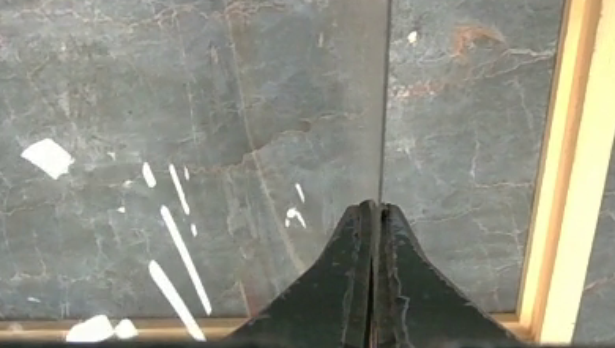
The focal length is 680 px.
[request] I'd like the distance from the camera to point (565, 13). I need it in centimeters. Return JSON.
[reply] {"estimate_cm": 24.1}
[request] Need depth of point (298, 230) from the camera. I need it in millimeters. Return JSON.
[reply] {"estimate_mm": 284}
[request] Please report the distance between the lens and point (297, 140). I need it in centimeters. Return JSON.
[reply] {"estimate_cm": 26.6}
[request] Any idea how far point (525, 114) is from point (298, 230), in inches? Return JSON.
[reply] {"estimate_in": 4.1}
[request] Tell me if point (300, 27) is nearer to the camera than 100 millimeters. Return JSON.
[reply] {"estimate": false}
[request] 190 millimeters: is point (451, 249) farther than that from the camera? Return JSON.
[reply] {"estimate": true}
